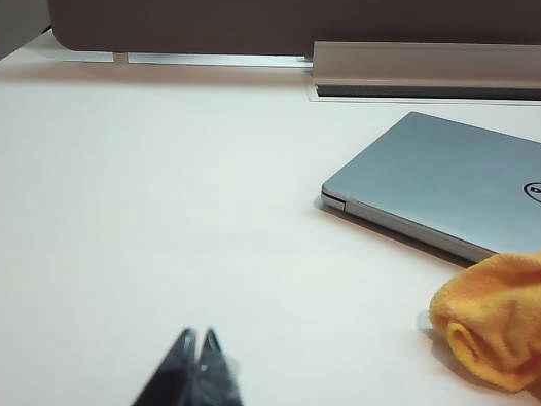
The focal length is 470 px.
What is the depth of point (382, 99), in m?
0.660
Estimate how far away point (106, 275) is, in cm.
33.9
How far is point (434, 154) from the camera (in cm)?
46.3
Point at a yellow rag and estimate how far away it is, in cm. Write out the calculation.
Pixel: (499, 312)
Endpoints: (497, 255), (497, 384)
Size in pixels = 384 − 255 = 129 px
Physical size ≈ 7.2 cm
Depth = focal length × physical size ÷ size in pixels = 470 × 7.2 ÷ 129 = 26.2 cm
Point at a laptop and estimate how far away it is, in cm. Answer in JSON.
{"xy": [476, 192], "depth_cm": 40.3}
